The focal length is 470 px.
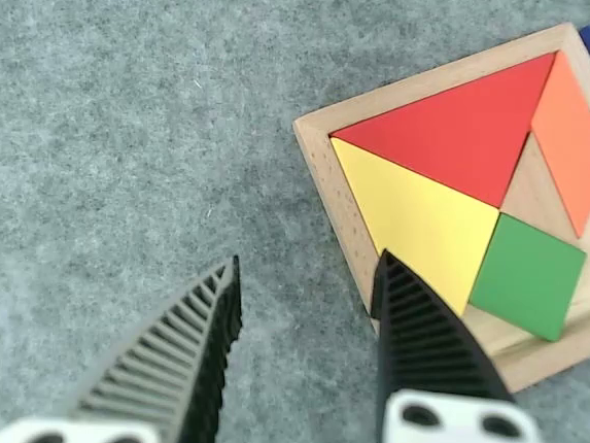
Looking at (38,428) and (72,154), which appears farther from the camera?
(72,154)

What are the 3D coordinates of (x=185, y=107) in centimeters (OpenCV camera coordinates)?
(-3.9, -4.1, 16.6)

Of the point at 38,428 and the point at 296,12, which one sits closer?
the point at 38,428

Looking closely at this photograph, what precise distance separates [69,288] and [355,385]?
4.00 inches

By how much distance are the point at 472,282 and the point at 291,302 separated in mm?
61

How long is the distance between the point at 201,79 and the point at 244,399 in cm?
11.2

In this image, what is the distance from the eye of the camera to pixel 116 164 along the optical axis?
16.1cm

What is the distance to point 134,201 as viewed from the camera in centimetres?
16.0

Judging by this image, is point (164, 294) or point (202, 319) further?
point (164, 294)

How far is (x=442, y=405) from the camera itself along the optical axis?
0.08 m

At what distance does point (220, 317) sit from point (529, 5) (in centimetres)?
16.8

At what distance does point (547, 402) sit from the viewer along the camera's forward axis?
0.17 meters

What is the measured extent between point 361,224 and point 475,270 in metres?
0.04

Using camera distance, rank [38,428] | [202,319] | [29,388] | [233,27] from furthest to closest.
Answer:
[233,27] → [29,388] → [202,319] → [38,428]

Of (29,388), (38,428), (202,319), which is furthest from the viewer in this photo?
(29,388)

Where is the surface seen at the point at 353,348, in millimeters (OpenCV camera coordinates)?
(20, 44, 164)

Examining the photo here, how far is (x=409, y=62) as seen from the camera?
176mm

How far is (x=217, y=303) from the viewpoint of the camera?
0.11 m

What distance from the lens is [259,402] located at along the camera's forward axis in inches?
6.25

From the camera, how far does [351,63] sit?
0.572 feet

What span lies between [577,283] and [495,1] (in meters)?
0.11

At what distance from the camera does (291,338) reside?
162 mm

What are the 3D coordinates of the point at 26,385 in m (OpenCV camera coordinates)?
(-0.086, 0.053, 0.150)
